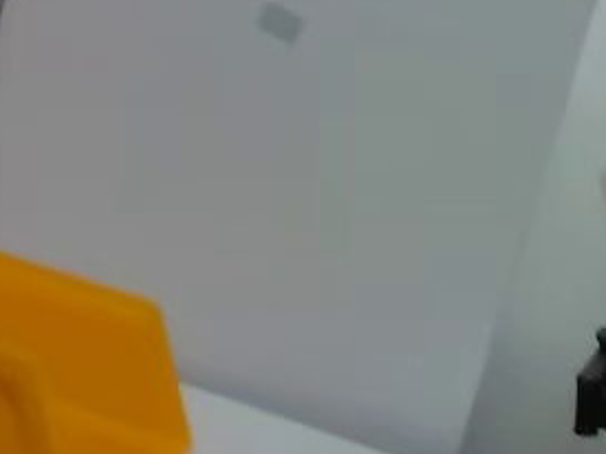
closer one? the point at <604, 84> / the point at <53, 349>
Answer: point at <53, 349>
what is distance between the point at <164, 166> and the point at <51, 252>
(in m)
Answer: 0.106
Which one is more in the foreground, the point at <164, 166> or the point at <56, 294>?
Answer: point at <56, 294>
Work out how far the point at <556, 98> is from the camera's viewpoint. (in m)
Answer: 0.889
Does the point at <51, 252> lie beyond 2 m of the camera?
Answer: no
